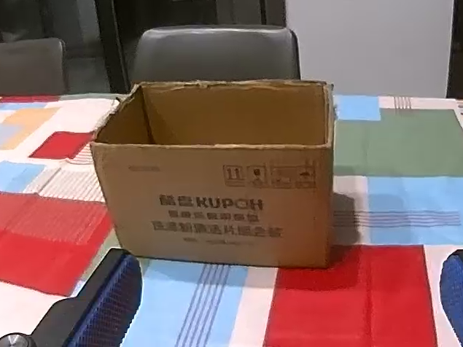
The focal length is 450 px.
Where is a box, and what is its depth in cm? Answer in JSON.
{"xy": [218, 203], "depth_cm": 42.0}
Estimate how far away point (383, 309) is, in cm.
40.2
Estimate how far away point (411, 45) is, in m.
1.55
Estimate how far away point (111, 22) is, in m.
1.74
